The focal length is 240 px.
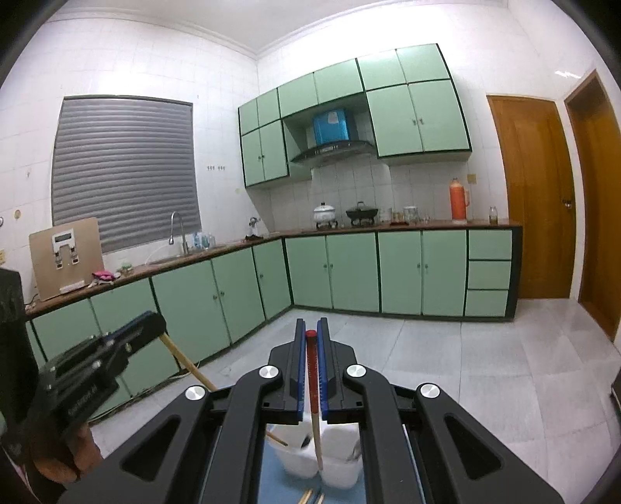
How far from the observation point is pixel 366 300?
6.752ft

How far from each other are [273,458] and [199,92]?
9.786 feet

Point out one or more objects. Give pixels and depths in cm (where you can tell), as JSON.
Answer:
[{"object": "tiled floor", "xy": [485, 372], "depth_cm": 101.6}, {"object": "holder", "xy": [330, 458], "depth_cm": 26.3}, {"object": "red-topped chopstick", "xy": [313, 380]}]

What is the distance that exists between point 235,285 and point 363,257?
107.7 cm

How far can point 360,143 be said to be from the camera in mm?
1806

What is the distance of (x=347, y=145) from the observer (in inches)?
73.44

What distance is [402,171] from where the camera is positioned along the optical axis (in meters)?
2.100

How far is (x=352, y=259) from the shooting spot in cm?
203.3

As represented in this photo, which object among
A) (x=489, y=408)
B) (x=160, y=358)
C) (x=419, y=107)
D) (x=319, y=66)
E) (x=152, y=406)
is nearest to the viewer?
(x=489, y=408)

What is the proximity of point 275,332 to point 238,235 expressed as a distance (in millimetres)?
1173

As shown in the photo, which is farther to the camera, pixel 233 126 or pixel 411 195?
pixel 233 126

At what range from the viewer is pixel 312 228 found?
8.736 feet

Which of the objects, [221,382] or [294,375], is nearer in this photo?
[294,375]

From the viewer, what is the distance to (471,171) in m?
1.742

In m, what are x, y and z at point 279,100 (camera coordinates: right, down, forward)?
(-0.334, -1.733, 2.074)

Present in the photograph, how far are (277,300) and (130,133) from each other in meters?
2.131

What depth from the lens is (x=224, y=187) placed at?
7.751ft

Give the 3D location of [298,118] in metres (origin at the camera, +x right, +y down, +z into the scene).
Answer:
(-0.127, -1.520, 2.163)
